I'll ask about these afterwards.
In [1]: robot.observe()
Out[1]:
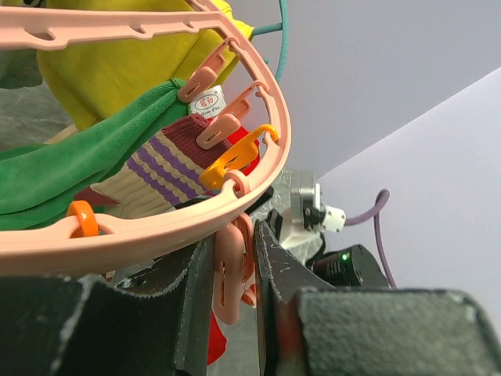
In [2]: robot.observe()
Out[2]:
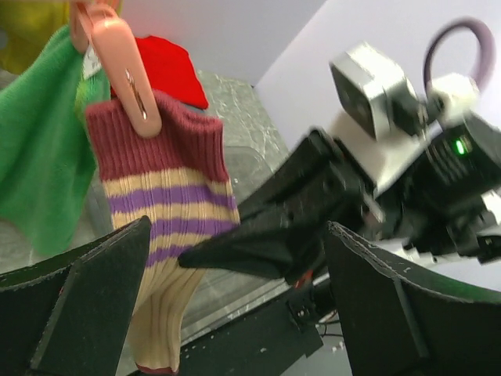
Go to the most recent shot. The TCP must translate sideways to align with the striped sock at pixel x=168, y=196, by 4 cm left.
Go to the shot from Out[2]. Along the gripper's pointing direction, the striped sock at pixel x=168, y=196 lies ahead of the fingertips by 3 cm.
